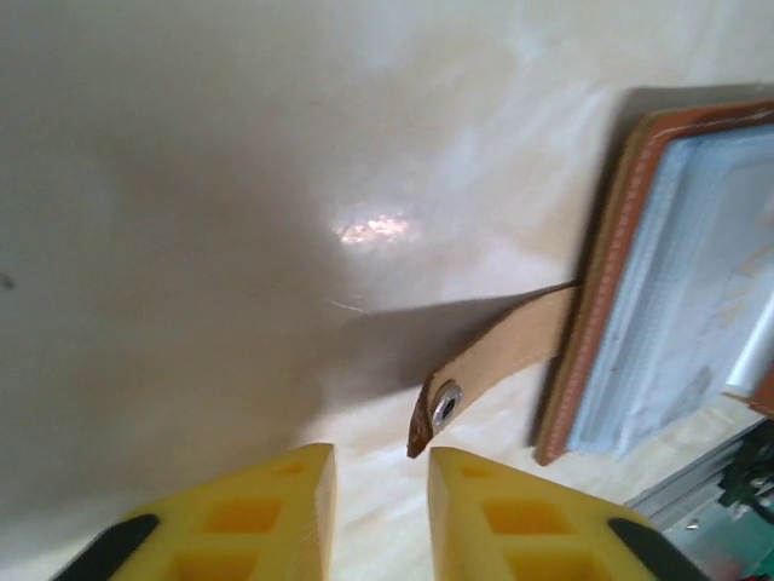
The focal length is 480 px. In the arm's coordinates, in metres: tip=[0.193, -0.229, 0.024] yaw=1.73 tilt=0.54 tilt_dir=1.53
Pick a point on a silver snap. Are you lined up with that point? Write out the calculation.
Silver snap: pixel (445, 403)
Where the gripper would land: (352, 424)
Error right in the image ≈ 0.018 m
Error up in the image ≈ 0.005 m
Image right, in the arm's axes = (cos(yaw), sin(yaw)) = (cos(1.73), sin(1.73)) = (-0.159, 0.987)
Image up, in the arm's axes = (-sin(yaw), cos(yaw)) = (-0.987, -0.159)
Move = error right · image right + error up · image up = 0.018 · (-0.159, 0.987) + 0.005 · (-0.987, -0.159) = (-0.008, 0.017) m
Goal = tip + move = (0.193, -0.229) + (-0.008, 0.017) = (0.185, -0.212) m
Distance to move = √((-0.008)² + 0.017²) = 0.019 m
Lined up (within 0.02 m)? 0.019 < 0.02, so yes
